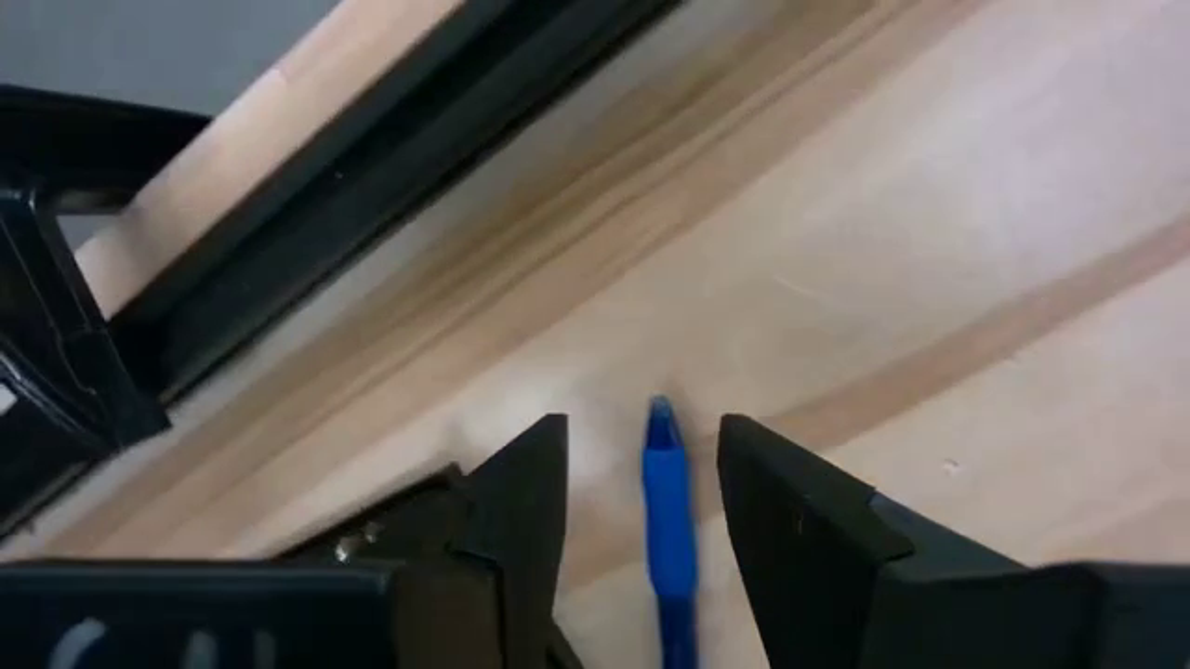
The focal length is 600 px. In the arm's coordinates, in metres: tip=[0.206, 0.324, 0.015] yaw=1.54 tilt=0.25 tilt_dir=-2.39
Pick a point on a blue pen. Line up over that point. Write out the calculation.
Blue pen: pixel (664, 530)
Going straight down, the gripper lands at: (664, 410)
Error right in the picture ≈ 0.001 m
Error up in the picture ≈ -0.025 m
Picture right, in the arm's axes = (cos(yaw), sin(yaw)) = (cos(1.54), sin(1.54)) = (0.031, 1.000)
Picture up, in the arm's axes = (-sin(yaw), cos(yaw)) = (-1.000, 0.031)
Move = error right * picture right + error up * picture up = 0.001 * (0.031, 1.000) + (-0.025) * (-1.000, 0.031) = (0.025, 0.000) m
Target = tip + move = (0.206, 0.324) + (0.025, 0.000) = (0.231, 0.324) m
Length of the move = sqrt(0.025^2 + 0.000^2) = 0.025 m
Lined up before moving (within 0.02 m)? 0.025 >= 0.02, so no
